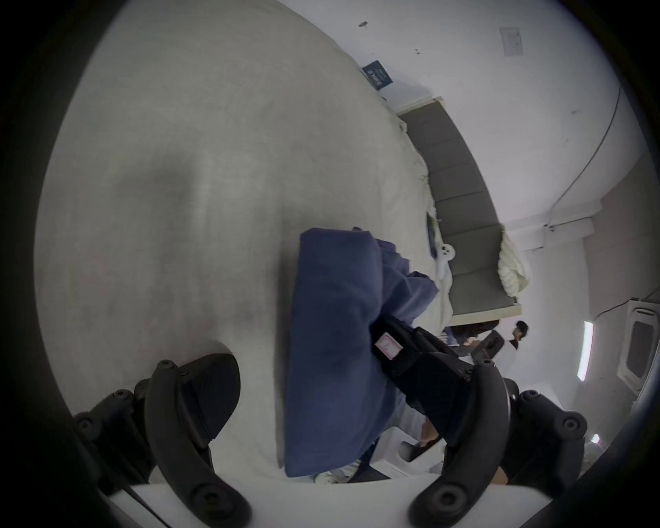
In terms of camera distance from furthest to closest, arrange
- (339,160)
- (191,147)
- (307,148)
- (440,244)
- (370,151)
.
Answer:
(440,244) → (370,151) → (339,160) → (307,148) → (191,147)

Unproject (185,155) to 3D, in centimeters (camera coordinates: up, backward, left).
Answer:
(6.0, -7.6, 7.9)

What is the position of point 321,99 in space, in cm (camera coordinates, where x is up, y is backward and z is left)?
(23.0, -20.7, 1.2)

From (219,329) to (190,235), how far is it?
49 mm

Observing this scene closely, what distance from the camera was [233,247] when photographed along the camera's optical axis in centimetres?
9.8

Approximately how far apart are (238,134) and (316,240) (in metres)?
0.094

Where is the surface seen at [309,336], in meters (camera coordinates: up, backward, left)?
(-0.037, -0.096, 0.011)

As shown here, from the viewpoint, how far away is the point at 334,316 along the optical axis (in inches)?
3.85

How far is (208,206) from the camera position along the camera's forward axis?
88 millimetres

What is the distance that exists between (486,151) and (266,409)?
1515mm

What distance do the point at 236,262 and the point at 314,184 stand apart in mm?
105

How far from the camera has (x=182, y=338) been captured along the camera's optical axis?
6.8 cm

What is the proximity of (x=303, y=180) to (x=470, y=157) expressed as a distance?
0.914m

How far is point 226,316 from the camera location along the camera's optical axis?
0.088 meters

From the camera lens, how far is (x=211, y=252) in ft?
0.287

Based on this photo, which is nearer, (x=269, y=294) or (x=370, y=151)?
(x=269, y=294)

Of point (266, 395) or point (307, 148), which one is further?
point (307, 148)

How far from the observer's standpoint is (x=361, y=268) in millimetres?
102

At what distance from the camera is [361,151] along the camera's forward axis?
10.72 inches

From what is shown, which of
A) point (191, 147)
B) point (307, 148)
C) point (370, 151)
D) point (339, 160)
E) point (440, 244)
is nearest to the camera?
point (191, 147)

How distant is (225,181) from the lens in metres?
0.097

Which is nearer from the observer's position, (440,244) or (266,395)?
(266,395)

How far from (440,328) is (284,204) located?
68.2 cm
